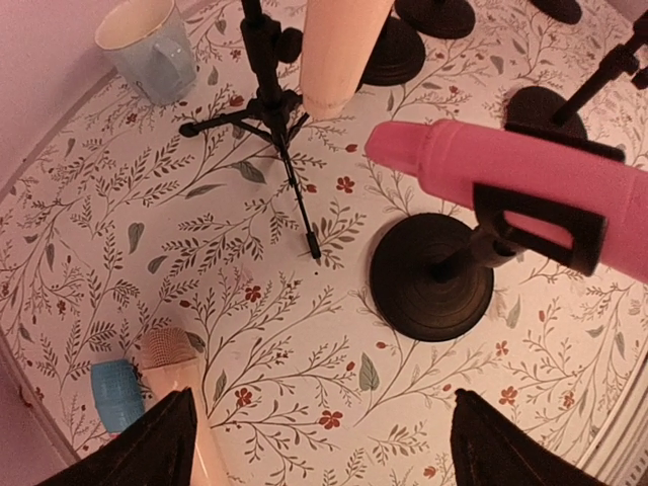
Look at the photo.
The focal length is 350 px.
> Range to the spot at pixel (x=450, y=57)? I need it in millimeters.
356mm
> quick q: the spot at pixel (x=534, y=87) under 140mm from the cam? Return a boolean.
False
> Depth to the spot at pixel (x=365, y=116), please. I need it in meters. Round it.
0.33m
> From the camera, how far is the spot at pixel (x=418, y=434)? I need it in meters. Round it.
0.26m
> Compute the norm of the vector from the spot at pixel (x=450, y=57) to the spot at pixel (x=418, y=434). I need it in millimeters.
405mm
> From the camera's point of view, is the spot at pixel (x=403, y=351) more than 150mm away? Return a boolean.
True
